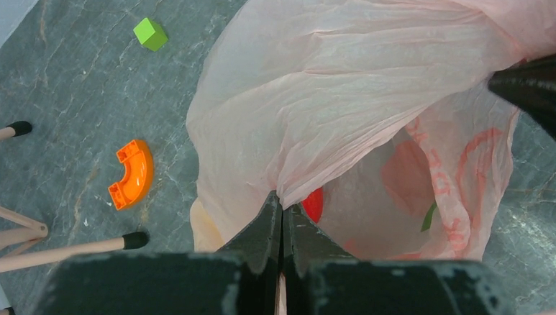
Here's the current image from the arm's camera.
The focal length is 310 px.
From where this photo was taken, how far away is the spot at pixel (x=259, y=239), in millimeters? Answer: 89 millimeters.
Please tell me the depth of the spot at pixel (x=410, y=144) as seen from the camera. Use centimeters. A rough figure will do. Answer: 29 centimeters.
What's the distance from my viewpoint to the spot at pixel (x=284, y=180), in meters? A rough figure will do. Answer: 0.14 meters.
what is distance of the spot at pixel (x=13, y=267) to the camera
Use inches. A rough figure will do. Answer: 12 inches.
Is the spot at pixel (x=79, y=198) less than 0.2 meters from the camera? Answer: No.
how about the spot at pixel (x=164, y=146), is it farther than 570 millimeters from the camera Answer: No.
